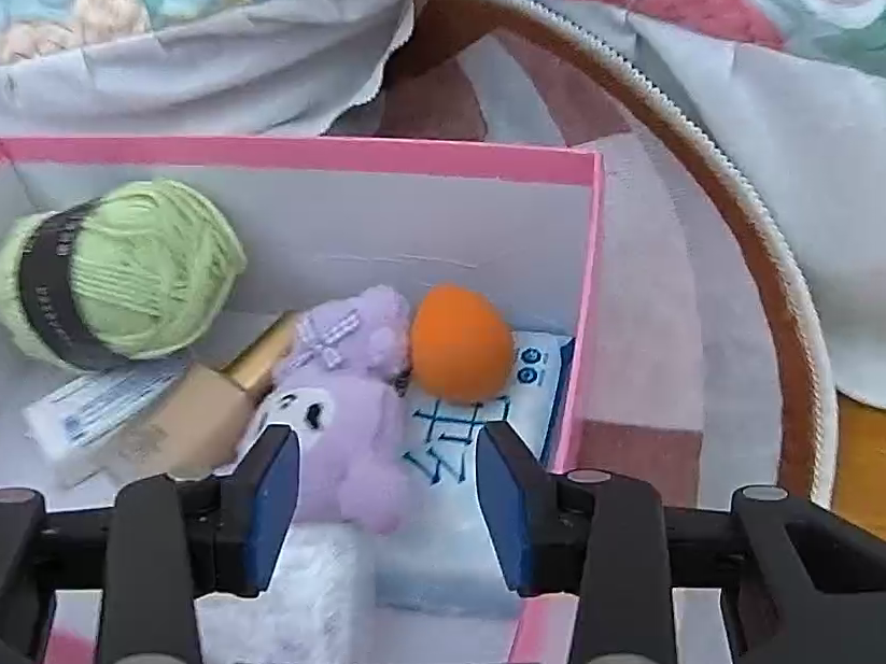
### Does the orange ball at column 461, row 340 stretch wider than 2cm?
Yes.

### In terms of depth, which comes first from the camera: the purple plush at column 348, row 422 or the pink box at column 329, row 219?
The purple plush.

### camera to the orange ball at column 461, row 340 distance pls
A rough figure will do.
30cm.

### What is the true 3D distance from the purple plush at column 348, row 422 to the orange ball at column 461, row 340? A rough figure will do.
5cm.

